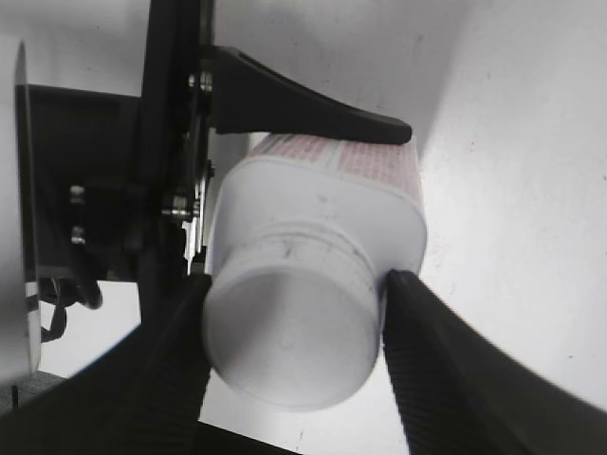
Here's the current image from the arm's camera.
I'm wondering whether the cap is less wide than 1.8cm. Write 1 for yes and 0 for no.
0
